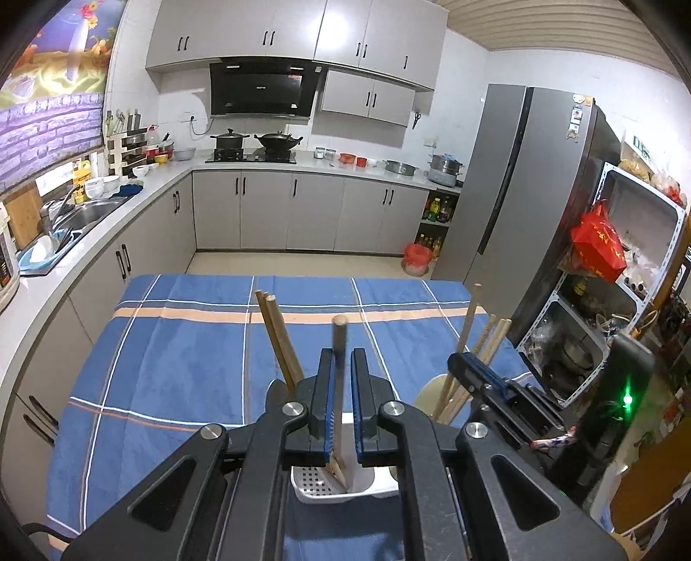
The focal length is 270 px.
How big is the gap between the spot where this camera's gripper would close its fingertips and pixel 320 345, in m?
0.302

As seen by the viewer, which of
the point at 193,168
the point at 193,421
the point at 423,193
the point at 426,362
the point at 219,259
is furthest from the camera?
the point at 423,193

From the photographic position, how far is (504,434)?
0.369ft

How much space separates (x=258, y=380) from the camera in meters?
0.346

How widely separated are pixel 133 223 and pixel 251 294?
867 millimetres

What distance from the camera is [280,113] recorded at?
187.6cm

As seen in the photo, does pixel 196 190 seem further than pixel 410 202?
No

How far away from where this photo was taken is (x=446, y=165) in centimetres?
215.2

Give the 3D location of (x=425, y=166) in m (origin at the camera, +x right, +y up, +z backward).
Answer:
(0.873, 1.311, -2.561)

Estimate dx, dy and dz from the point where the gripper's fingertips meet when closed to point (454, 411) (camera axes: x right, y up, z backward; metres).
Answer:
(0.109, -0.087, -0.094)

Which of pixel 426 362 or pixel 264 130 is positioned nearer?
pixel 426 362

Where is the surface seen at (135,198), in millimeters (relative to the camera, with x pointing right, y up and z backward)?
(-1008, 431, -934)

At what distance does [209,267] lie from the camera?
1878 millimetres

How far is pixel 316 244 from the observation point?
7.414 feet

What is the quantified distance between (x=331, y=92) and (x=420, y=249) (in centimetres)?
159.3

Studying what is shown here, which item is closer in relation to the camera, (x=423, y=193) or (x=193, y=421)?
(x=193, y=421)

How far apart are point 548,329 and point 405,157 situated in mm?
2088

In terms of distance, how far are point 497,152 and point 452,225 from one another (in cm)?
69.9

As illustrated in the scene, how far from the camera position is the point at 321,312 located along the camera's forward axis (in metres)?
0.494

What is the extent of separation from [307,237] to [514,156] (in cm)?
171.0

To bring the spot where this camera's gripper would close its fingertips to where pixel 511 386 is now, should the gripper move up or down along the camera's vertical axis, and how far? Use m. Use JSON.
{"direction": "down", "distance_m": 0.043}

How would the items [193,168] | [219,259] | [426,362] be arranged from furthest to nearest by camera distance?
1. [219,259]
2. [193,168]
3. [426,362]

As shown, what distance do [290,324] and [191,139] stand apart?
93.81 inches

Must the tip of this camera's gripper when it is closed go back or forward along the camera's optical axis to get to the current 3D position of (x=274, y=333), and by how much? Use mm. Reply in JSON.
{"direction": "forward", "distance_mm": 55}

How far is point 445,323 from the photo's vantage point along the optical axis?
0.529 m

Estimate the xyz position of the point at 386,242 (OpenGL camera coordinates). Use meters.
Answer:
(0.385, 0.417, -2.390)

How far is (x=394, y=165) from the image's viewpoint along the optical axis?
91.58 inches
